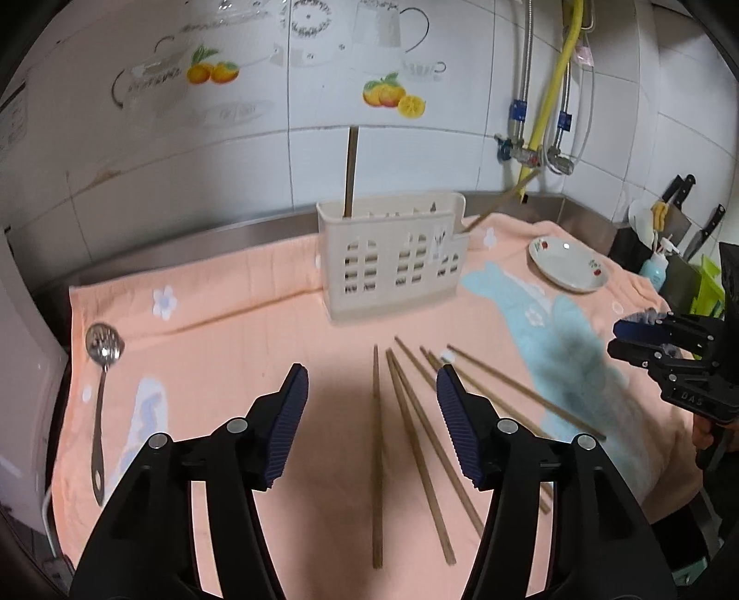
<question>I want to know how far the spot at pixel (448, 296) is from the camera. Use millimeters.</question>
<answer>~404 mm.</answer>
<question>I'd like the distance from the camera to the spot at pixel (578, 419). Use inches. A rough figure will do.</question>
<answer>~10 in.</answer>
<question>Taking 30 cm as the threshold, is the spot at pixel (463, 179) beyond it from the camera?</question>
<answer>Yes.</answer>
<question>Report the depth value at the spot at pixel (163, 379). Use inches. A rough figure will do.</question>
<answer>~10 in.</answer>
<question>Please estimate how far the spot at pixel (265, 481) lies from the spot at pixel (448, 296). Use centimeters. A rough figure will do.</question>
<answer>~37 cm.</answer>
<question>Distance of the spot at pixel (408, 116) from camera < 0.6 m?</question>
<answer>Yes.</answer>
